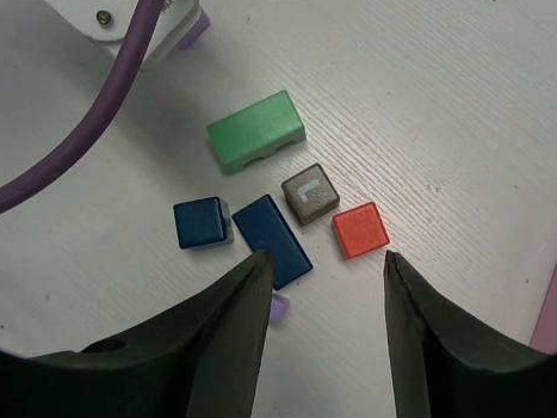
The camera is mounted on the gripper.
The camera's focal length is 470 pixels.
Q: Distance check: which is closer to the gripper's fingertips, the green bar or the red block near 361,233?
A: the red block
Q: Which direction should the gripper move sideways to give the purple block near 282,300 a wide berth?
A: right
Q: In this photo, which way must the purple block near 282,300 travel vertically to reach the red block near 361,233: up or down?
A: up
